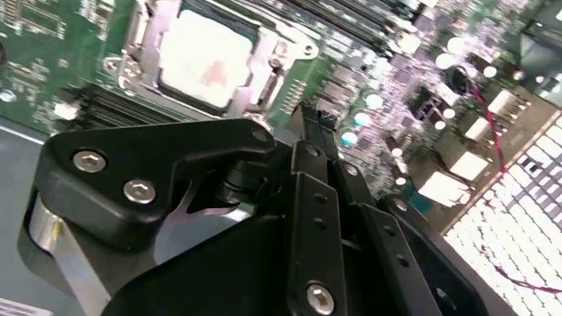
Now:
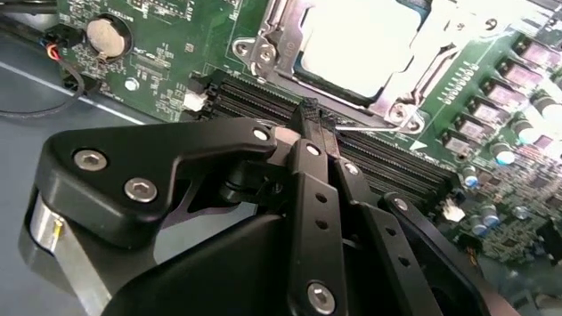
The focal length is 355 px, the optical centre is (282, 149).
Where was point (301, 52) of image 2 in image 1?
[161, 68]
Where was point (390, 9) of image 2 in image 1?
[227, 35]
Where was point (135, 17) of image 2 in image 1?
[9, 34]
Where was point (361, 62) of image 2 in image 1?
[211, 78]
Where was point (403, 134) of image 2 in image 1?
hidden
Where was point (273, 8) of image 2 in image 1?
[134, 31]
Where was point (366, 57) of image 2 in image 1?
[214, 74]
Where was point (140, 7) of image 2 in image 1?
[13, 25]
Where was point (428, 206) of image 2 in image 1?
hidden
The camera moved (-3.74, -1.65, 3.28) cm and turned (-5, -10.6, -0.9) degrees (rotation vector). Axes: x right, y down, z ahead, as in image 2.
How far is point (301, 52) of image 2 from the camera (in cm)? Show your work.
Same point in image 1: (161, 68)
Lens distortion: small
Corrected for the turn = (161, 68) rotated by (5, 10.6, 0.9) degrees = (230, 38)
Disparity in x = 230 - 301 = -71 px
Pixels from centre = 230 - 282 = -52 px
Depth = (focal length * move right - pixels from centre * move ahead) / disparity = (355 * (-3.74) - (-52) * 3.28) / (-71) = (-1327.7 - (-170.56)) / (-71) = -1157.14 / (-71) = 16.3 cm
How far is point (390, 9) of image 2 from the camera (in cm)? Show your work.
Same point in image 1: (227, 35)
Lens distortion: small
Corrected for the turn = (227, 35) rotated by (5, 10.6, 0.9) degrees = (295, 1)
Disparity in x = 295 - 390 = -95 px
Pixels from centre = 295 - 282 = 13 px
Depth = (focal length * move right - pixels from centre * move ahead) / disparity = (355 * (-3.74) - 13 * 3.28) / (-95) = (-1327.7 - 42.64) / (-95) = -1370.34 / (-95) = 14.4 cm
